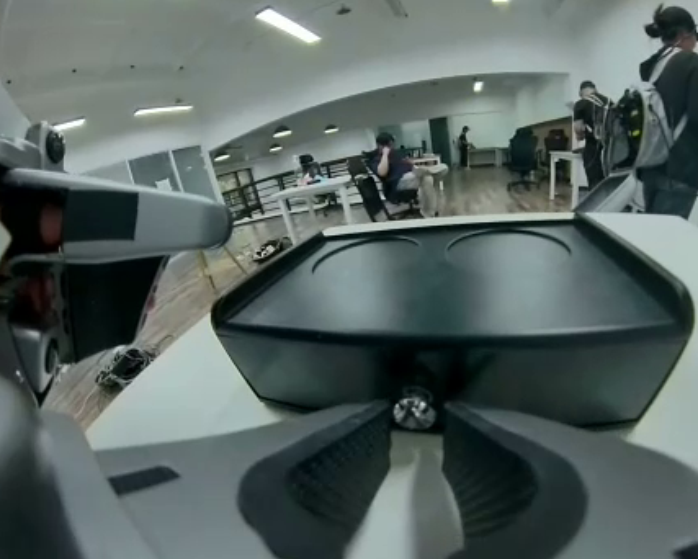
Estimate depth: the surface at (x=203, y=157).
5.05 meters
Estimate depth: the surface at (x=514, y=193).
3.23 meters
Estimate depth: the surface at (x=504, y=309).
0.09 meters
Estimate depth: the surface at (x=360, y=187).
2.30 meters
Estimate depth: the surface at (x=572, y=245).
0.11 meters
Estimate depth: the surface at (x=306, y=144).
4.90 meters
